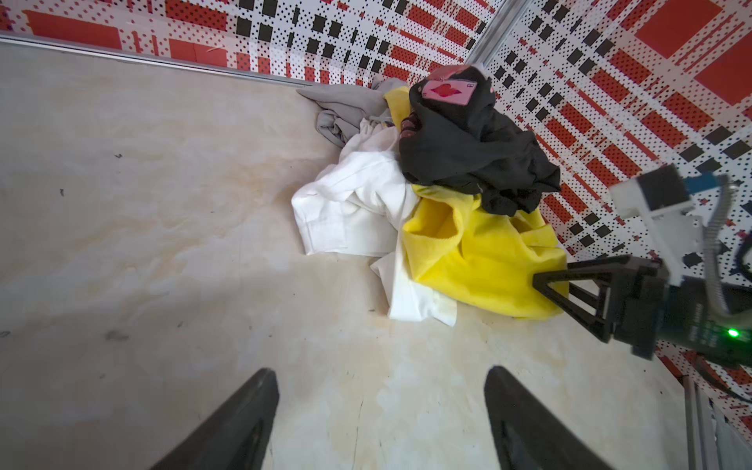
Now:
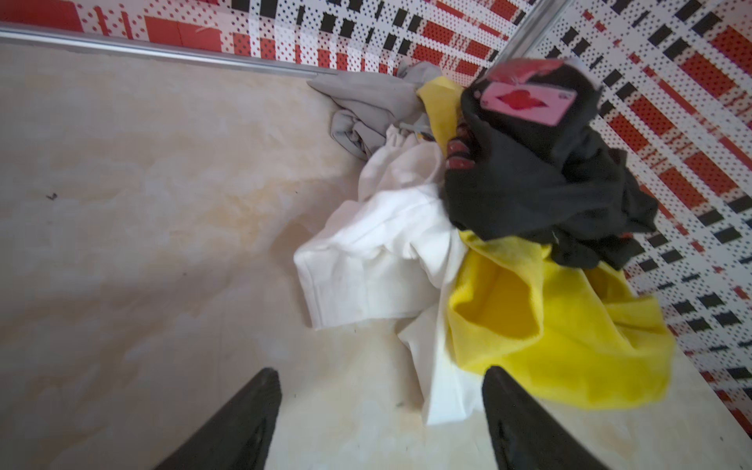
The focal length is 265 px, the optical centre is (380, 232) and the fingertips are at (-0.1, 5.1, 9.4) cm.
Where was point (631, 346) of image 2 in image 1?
[536, 254]
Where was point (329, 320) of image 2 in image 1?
[318, 247]
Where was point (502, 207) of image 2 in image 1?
[432, 158]
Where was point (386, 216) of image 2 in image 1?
[357, 169]
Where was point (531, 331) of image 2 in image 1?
[454, 233]
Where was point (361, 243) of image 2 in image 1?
[340, 185]
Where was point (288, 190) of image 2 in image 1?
[284, 165]
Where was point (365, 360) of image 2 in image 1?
[346, 280]
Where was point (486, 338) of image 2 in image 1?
[425, 242]
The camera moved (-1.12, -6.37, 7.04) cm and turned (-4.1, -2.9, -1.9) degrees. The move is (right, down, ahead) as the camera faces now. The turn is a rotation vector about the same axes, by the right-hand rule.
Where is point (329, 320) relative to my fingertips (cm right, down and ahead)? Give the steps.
In image 1: (318, 247)
Lens distortion: small
Without the rotation = (318, 247) rotated by (4.1, 2.9, 1.9) degrees = (332, 226)
Shift in y = 226 − 320 = -94 px
Pixels from centre = 226 − 232 = -6 px
Depth = (focal length × move down − pixels from centre × move ahead) ÷ shift = (265 × (-6.37) − (-6) × 7.04) ÷ (-94) = (-1688.05 − (-42.24)) ÷ (-94) = -1645.81 ÷ (-94) = 17.5 cm
Right of the camera ≈ -3.5 cm
Down from the camera ≈ 5.5 cm
From the fingertips = (right, down, depth) − fingertips = (-3.5, 5.5, 17.5) − (-0.1, 5.1, 9.4) = (-3.4, 0.4, 8.1) cm
Would closing now pinch that exact spot? no
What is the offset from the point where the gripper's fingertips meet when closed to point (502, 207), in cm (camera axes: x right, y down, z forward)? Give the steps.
In image 1: (432, 158)
Lens distortion: small
Without the rotation = (432, 158) rotated by (4.1, 2.9, 1.9) degrees = (450, 138)
Shift in y = 138 − 207 = -69 px
Pixels from centre = 138 − 232 = -94 px
Depth = (focal length × move down − pixels from centre × move ahead) ÷ shift = (265 × (-6.37) − (-94) × 7.04) ÷ (-69) = (-1688.05 − (-661.76)) ÷ (-69) = -1026.29 ÷ (-69) = 14.9 cm
Right of the camera = (x − centre x) × depth ÷ focal length = (502 − 380) × 14.9 ÷ 265 = 6.9 cm
Down from the camera = (y − centre y) × depth ÷ focal length = (207 − 232) × 14.9 ÷ 265 = -1.4 cm
From the fingertips = (right, down, depth) − fingertips = (6.9, -1.4, 14.9) − (-0.1, 5.1, 9.4) = (7.0, -6.5, 5.5) cm
Would closing now pinch that exact spot? no
